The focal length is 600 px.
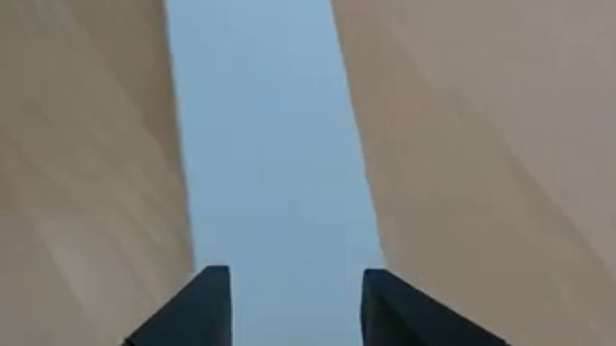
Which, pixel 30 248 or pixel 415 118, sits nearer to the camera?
pixel 30 248

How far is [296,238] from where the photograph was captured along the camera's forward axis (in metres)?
0.177

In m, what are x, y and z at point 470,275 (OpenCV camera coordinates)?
(0.047, 0.031, 0.182)

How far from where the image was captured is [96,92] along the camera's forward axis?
0.188m

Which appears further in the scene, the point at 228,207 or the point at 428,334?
the point at 228,207

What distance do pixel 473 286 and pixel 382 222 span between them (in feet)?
0.106

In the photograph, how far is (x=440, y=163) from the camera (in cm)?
19.4

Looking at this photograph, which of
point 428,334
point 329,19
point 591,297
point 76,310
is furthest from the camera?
point 329,19

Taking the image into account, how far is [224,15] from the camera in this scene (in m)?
0.201

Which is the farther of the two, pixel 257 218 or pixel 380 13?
pixel 380 13

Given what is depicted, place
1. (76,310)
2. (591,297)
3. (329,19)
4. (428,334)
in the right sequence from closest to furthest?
(428,334) → (76,310) → (591,297) → (329,19)

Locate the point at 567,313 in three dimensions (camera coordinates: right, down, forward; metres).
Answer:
(0.075, 0.041, 0.182)

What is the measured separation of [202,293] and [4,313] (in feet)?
0.330

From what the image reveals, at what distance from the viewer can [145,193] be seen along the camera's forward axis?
0.178 metres

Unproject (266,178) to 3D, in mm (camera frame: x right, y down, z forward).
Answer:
(-13, 2, 182)

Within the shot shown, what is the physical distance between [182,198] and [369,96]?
0.070 m

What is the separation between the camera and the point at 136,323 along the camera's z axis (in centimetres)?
16.4

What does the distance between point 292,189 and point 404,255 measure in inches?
1.52

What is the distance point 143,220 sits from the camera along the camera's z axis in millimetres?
175

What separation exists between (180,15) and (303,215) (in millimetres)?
80

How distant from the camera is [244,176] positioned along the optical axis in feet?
0.596

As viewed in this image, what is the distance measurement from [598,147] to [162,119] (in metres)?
0.140

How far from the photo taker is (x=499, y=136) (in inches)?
7.87
